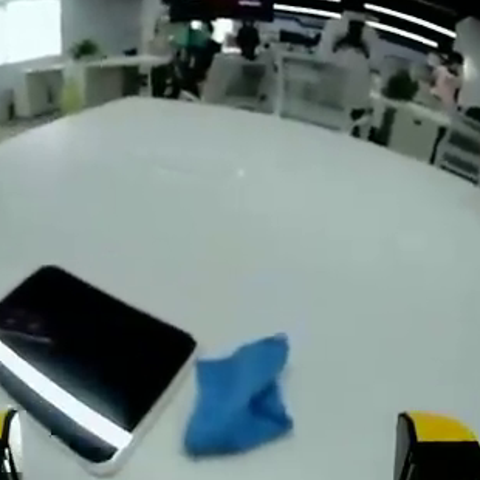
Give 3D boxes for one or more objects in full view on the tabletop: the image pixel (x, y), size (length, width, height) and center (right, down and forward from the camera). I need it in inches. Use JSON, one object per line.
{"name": "blue cloth", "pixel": [239, 408], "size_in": [3.8, 3.4, 1.2], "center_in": [0.1, 5.2, 9.8]}

